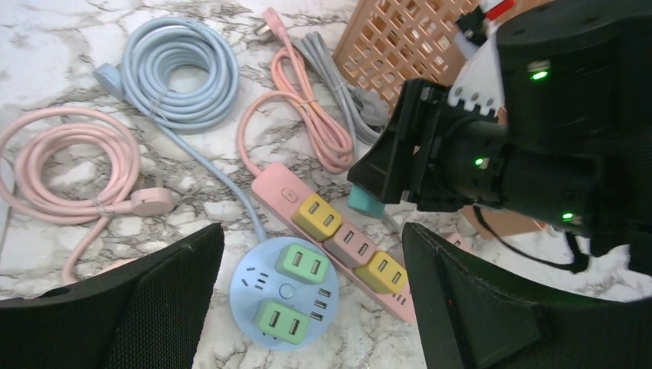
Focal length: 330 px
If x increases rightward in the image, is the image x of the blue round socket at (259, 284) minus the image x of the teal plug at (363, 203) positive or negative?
negative
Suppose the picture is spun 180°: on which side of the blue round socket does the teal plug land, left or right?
left
